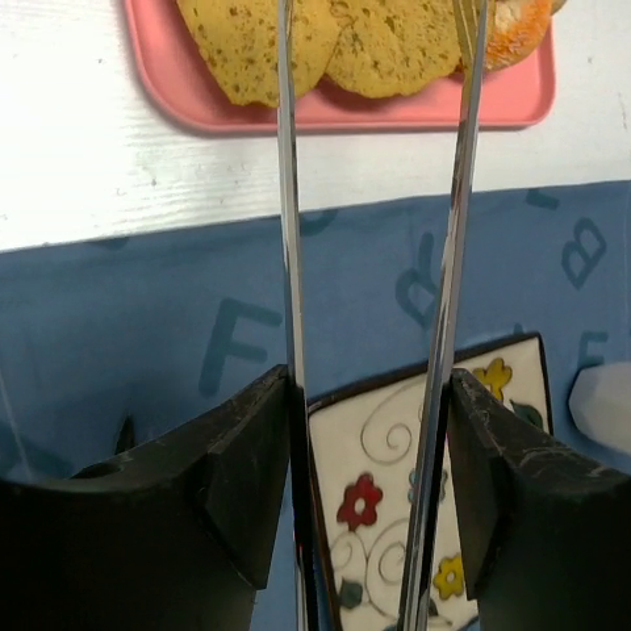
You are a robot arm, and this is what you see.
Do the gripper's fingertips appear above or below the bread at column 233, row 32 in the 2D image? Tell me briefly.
In the 2D image, the gripper's fingertips are below the bread at column 233, row 32.
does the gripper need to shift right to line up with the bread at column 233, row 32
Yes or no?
no
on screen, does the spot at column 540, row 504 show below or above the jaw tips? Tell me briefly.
In the picture, the spot at column 540, row 504 is below the jaw tips.
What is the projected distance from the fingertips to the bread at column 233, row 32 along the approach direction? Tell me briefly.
Around 185 mm forward.
